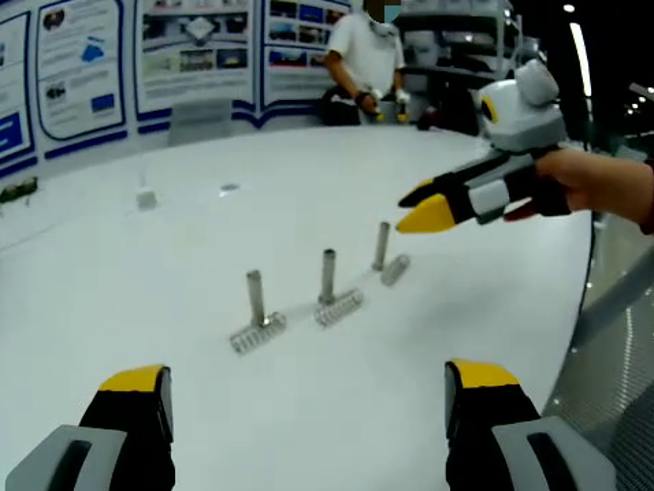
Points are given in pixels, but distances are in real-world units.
distance from the point at 322,62 to the point at 204,222 is roughly 99 inches
The range from the camera to the point at 526,86 is 7 inches.
The camera is separated from the point at 322,62 by 91 inches.
The distance between the lens and the point at 156,193 is 21 inches.
The camera's distance to the point at 223,274 is greater than its distance to the point at 504,149 by 4 inches.
Ranking the point at 350,177 and the point at 204,222 by depth, the farther comes out as the point at 350,177.
